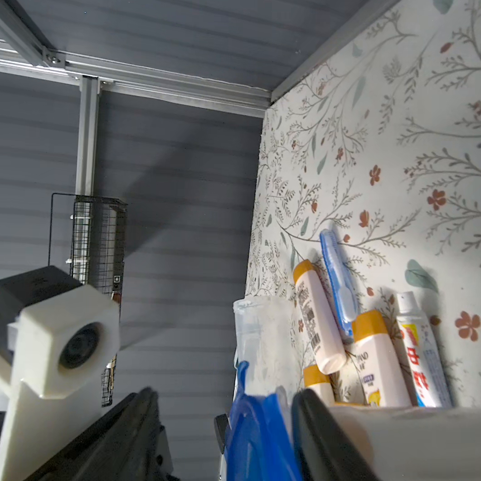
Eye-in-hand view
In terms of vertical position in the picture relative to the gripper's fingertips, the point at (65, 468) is further down.
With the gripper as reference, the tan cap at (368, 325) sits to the right.
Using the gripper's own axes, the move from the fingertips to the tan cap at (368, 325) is 4.3 inches to the right, 3.3 inches down and 5.0 inches forward.
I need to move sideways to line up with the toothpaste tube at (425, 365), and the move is 5.1 inches to the right.
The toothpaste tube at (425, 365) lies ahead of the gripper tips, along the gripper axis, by 3.2 inches.
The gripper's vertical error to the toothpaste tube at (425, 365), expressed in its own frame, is 3.0 inches down.
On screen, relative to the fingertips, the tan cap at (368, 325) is higher.
